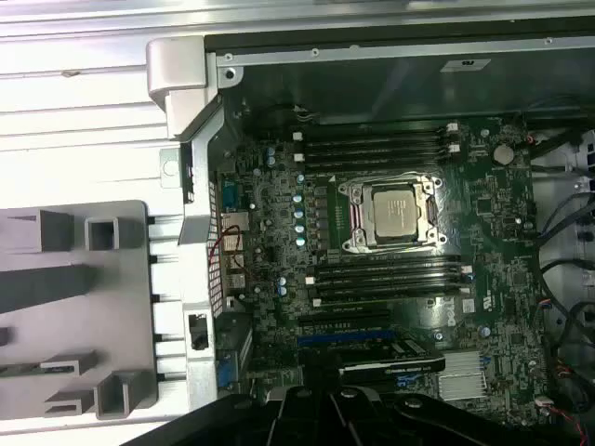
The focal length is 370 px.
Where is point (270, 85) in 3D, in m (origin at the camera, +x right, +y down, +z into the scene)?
(-0.017, -0.097, 0.248)

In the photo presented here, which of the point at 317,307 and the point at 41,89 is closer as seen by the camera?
the point at 317,307

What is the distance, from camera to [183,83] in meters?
0.208

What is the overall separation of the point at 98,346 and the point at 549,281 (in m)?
0.454

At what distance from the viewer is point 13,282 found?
264 millimetres

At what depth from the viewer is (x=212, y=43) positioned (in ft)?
0.684

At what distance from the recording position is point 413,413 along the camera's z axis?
0.346 feet

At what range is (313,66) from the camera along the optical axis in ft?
0.721

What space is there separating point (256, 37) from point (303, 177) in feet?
0.531

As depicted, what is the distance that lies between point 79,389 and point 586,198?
0.537 m

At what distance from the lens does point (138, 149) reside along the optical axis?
376 millimetres

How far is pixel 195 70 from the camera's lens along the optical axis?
208mm

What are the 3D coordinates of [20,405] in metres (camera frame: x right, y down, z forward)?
(-0.270, 0.174, 0.358)

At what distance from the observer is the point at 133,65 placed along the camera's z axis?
1.243 ft

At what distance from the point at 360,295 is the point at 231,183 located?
16.3 cm

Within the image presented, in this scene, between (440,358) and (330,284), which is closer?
(440,358)

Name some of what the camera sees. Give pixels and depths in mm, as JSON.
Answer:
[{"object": "green motherboard", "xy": [483, 215], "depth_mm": 360}]

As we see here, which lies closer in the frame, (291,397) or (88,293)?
(291,397)
